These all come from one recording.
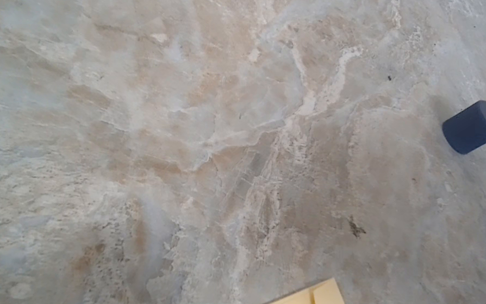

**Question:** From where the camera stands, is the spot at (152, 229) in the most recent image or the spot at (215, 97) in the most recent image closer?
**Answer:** It's the spot at (152, 229) in the most recent image.

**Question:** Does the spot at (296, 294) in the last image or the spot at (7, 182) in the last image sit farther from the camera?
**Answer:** Farther: the spot at (296, 294) in the last image

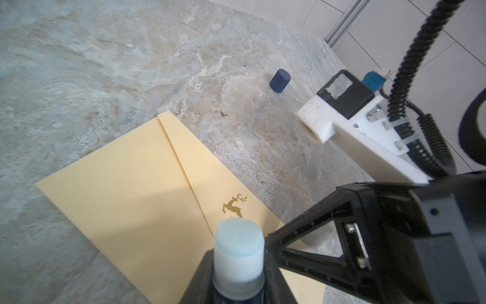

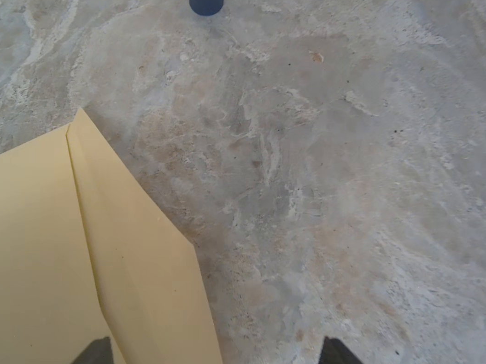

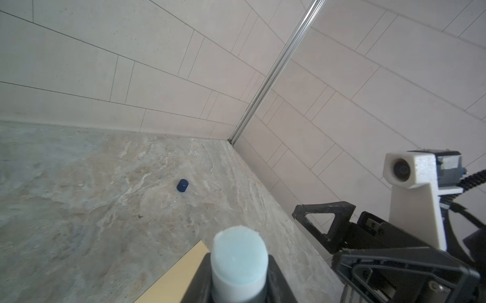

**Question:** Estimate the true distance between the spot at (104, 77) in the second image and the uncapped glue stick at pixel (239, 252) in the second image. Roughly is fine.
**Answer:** About 20 cm apart.

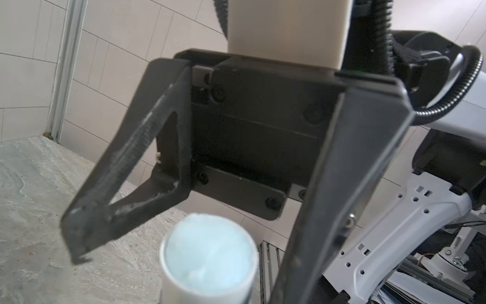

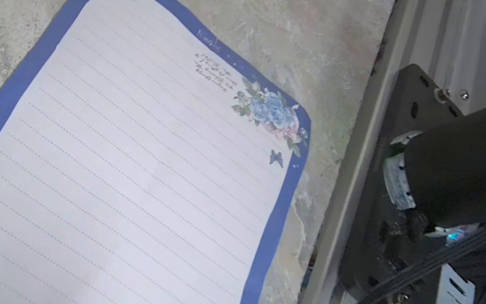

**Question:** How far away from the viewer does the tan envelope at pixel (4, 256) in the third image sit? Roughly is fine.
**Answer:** Somewhere near 17 cm.

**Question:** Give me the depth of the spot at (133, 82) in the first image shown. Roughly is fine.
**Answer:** I'd say 16 cm.

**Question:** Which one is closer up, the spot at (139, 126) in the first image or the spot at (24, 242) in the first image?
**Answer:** Closer: the spot at (24, 242) in the first image

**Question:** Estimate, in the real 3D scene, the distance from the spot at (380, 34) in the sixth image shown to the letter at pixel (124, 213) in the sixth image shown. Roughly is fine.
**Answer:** Looks like 29 cm.

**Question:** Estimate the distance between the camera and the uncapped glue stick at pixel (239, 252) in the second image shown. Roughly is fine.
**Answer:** Close to 7 cm.

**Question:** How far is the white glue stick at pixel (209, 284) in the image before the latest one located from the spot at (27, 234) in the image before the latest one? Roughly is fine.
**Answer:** Around 47 cm.

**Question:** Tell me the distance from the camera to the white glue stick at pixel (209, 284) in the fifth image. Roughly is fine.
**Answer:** Its depth is about 5 cm.

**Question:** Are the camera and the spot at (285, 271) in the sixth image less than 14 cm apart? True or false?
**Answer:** False.

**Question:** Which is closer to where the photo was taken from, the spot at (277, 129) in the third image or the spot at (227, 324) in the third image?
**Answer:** Going with the spot at (227, 324) in the third image.

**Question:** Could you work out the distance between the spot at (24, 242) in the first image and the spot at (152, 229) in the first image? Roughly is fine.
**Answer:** approx 4 cm

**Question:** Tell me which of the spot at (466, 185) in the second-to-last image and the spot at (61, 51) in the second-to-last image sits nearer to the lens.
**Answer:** Going with the spot at (466, 185) in the second-to-last image.

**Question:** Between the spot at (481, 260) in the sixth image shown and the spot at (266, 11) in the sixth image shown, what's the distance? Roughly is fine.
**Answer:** They're about 24 cm apart.

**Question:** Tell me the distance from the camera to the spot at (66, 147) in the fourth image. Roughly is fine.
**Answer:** The spot at (66, 147) in the fourth image sits about 38 cm away.

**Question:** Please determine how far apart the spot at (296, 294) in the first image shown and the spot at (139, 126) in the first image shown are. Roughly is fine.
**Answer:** About 9 cm apart.

